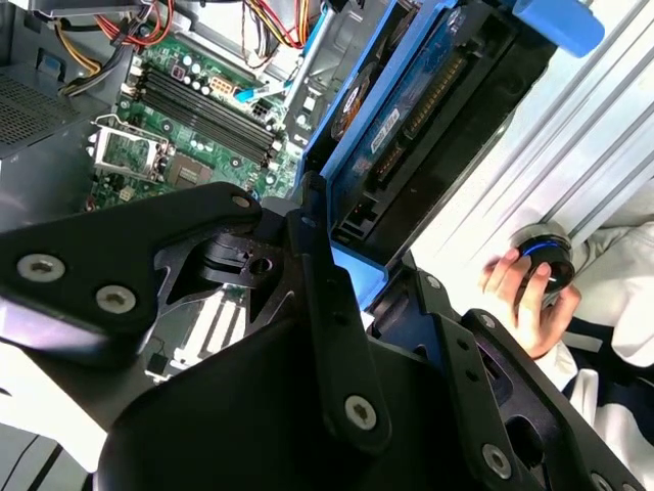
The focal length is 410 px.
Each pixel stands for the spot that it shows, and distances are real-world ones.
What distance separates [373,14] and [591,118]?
0.234m

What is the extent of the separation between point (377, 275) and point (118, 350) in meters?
0.085

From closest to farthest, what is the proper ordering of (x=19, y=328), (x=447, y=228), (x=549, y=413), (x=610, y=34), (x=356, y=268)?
(x=19, y=328) < (x=549, y=413) < (x=356, y=268) < (x=610, y=34) < (x=447, y=228)

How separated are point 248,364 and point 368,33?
35.5 centimetres

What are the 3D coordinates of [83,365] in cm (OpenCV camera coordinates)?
(-3.9, 2.0, 6.4)

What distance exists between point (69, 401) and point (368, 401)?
0.046 m

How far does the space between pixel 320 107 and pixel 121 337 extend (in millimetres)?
351

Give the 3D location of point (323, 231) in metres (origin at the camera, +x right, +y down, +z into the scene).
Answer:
(-0.001, -0.003, 0.112)

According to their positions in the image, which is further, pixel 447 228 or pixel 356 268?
pixel 447 228

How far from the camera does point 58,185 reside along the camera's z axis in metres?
0.371

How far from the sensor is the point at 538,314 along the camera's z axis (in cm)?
42.6

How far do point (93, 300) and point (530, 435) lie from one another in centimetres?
9.8

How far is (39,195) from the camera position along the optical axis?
1.135 feet

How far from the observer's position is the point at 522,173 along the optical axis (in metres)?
0.423

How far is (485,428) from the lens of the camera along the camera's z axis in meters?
0.074

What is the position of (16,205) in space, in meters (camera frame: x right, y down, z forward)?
(-0.247, -0.031, 0.320)

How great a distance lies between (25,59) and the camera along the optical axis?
38.1 centimetres

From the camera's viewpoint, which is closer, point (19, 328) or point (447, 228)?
point (19, 328)

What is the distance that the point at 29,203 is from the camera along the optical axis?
1.105 feet

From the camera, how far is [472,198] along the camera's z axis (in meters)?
0.442

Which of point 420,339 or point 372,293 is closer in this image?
point 420,339

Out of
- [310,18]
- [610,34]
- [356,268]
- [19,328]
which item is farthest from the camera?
[610,34]

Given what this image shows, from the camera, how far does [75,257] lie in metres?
0.068
